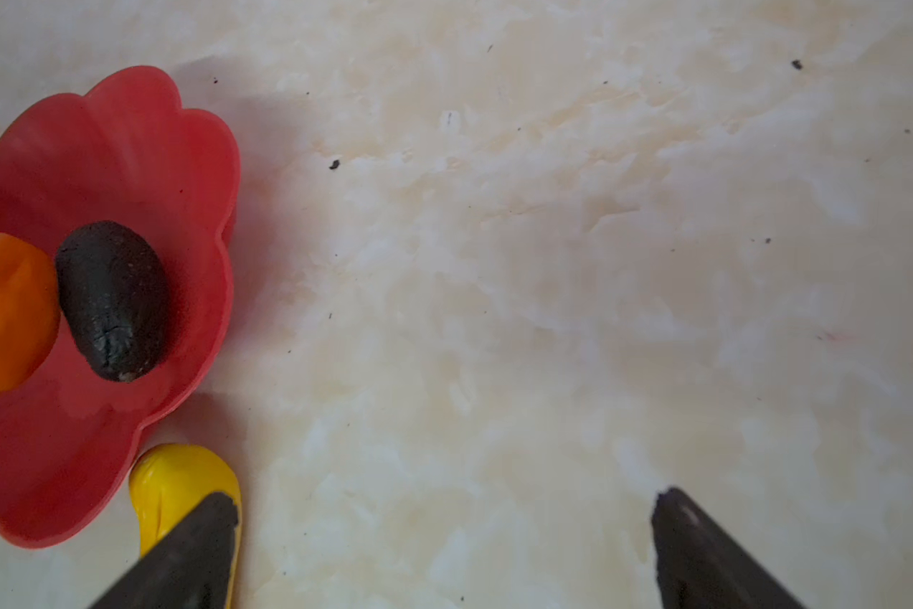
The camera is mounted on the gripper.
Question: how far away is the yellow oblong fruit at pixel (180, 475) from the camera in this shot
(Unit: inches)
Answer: 8.5

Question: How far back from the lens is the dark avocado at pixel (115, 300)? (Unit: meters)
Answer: 0.257

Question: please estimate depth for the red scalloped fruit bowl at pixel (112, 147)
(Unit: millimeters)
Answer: 320

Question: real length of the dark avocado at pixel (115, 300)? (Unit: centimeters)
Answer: 8.5

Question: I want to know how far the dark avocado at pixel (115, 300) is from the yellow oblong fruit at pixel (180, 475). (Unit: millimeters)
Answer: 97

